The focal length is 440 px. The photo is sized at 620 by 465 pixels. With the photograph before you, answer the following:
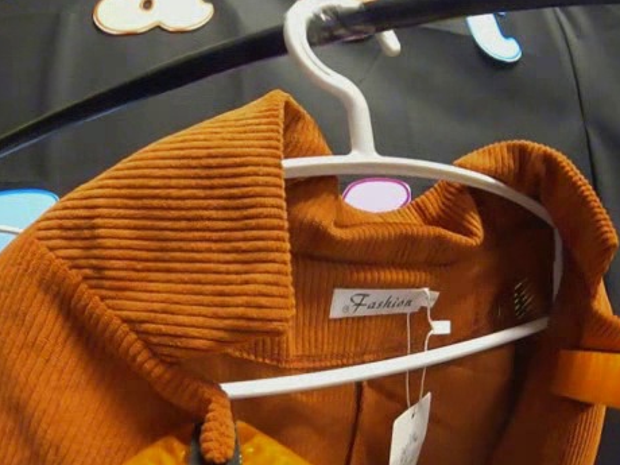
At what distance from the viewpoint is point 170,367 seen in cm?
11.5

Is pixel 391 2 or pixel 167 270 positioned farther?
pixel 391 2

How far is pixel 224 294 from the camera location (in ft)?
0.372

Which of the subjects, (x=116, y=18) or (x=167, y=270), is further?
(x=116, y=18)

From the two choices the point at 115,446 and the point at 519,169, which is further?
the point at 519,169

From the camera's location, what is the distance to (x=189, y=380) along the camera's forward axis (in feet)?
0.395

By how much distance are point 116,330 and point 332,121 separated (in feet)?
2.242

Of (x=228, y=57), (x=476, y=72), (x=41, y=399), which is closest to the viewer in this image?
(x=41, y=399)

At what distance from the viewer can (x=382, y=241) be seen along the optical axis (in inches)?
7.31

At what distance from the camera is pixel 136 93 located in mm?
231

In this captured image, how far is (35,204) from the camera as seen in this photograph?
58.2cm

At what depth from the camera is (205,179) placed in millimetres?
121

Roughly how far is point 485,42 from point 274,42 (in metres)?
0.925

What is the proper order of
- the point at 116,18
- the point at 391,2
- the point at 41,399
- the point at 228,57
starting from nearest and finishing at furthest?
the point at 41,399
the point at 391,2
the point at 228,57
the point at 116,18

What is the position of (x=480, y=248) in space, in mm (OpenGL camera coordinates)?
(93, -10, -220)

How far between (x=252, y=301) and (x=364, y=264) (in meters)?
0.085

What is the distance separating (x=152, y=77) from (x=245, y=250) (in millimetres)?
166

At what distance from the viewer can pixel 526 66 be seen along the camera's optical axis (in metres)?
0.916

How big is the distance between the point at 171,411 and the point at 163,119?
2.217 feet

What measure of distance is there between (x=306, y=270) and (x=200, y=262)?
69 mm

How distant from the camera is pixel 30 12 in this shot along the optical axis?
0.622 m

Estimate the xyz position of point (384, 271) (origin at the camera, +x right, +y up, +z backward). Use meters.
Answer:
(0.034, -0.020, -0.193)

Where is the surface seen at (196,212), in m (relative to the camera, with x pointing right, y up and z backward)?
(-0.032, 0.007, -0.119)
